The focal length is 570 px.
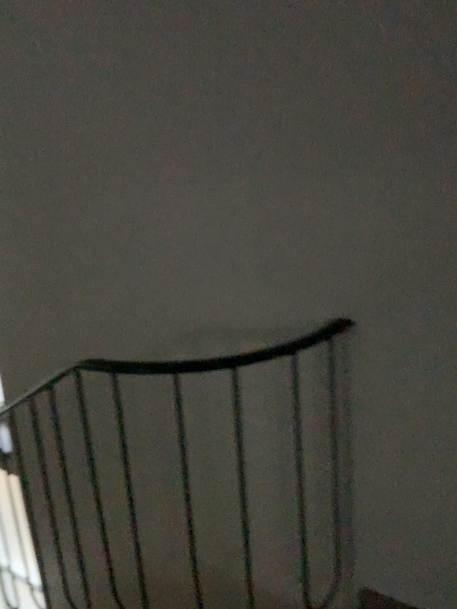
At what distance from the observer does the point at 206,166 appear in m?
1.63

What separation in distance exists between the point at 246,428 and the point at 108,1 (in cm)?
137

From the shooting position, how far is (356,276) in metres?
1.48

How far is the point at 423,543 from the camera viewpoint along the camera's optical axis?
62.8 inches

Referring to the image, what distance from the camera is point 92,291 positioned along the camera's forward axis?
209 centimetres

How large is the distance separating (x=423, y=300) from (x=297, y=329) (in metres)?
0.37

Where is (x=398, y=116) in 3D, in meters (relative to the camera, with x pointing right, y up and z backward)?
(0.39, 0.43, -1.29)

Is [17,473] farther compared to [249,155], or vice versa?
[17,473]

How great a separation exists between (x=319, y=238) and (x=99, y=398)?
1.16m

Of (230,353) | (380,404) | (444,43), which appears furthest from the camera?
(230,353)

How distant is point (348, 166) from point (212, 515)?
4.29 ft

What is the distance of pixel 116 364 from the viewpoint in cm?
208

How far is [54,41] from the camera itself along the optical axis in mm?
1825

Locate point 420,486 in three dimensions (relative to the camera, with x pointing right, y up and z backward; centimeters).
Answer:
(51, -48, -155)

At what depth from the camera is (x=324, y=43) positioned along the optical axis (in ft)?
4.40

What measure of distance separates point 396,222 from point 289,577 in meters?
1.25

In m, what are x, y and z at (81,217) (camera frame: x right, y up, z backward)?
(-0.52, 0.31, -2.00)

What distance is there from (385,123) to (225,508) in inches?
53.7

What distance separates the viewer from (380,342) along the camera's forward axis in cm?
149

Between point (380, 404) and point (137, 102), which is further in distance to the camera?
point (137, 102)

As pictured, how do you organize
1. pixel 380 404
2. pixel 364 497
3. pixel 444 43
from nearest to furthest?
pixel 444 43 < pixel 380 404 < pixel 364 497

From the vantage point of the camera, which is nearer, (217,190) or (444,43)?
(444,43)

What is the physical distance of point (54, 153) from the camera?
1983 millimetres
